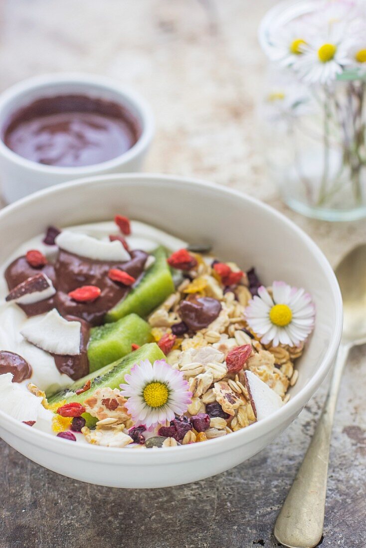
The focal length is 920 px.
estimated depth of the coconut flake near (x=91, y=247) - 34.9 cm
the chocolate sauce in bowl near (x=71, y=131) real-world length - 6.2 cm
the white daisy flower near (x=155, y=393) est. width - 2.3 cm
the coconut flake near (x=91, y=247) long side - 2.9 cm
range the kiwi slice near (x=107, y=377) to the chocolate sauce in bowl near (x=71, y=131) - 14.7 cm
